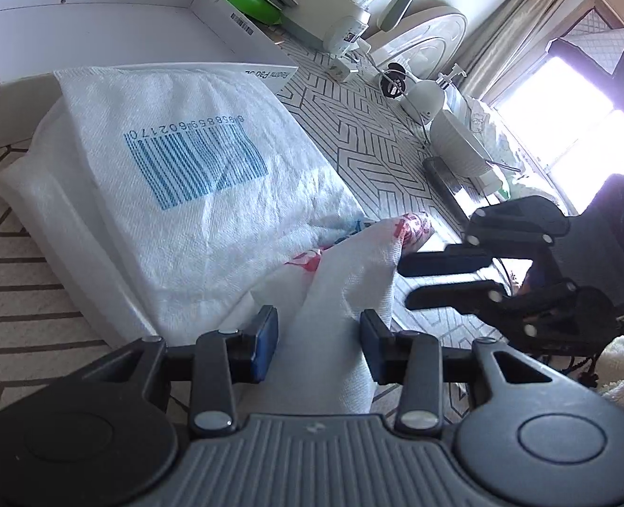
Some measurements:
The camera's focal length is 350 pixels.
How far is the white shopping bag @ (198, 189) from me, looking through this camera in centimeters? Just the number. 15.2
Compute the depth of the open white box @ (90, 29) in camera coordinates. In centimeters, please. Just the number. 20.4
